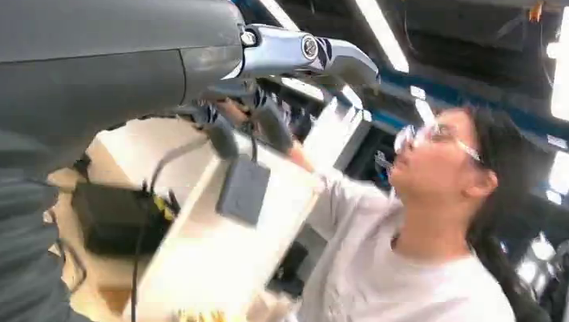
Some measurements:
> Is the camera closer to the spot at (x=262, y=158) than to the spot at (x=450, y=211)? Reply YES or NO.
YES.
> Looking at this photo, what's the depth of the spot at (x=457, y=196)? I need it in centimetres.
48.4cm or so.
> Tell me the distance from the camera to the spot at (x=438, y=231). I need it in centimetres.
About 50.2cm.
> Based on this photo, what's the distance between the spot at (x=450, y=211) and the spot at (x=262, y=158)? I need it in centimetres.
Around 28.8cm.
